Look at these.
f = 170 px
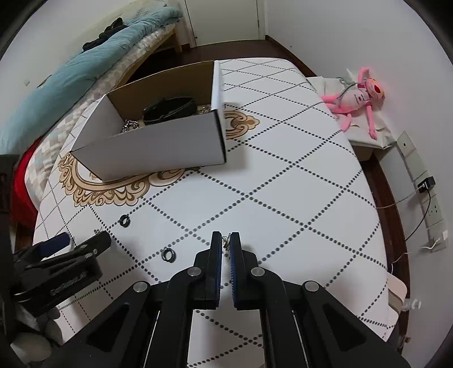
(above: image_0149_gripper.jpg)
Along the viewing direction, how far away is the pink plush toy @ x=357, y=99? ~46.0 cm
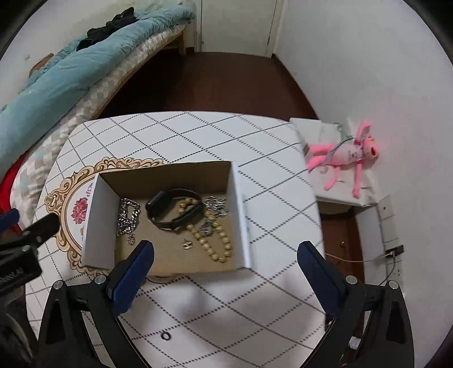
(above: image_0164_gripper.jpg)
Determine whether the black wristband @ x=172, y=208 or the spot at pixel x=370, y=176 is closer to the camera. the black wristband @ x=172, y=208
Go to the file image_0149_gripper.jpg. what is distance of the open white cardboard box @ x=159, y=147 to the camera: ~15.0 cm
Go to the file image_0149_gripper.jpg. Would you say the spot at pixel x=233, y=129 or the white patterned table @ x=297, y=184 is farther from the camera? the spot at pixel x=233, y=129
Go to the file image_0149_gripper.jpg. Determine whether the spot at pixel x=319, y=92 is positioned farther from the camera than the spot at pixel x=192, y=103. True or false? true
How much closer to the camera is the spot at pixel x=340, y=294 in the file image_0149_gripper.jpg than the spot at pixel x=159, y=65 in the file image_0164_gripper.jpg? 122.8 cm
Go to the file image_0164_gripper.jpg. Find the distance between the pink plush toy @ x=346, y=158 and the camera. ~57.2 cm
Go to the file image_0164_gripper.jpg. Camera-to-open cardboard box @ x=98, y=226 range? ~16.7 cm
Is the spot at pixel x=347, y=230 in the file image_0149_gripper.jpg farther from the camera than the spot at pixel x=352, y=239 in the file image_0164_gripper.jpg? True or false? false
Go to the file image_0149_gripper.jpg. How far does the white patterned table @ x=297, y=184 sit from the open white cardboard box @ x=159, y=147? ~13.7 cm
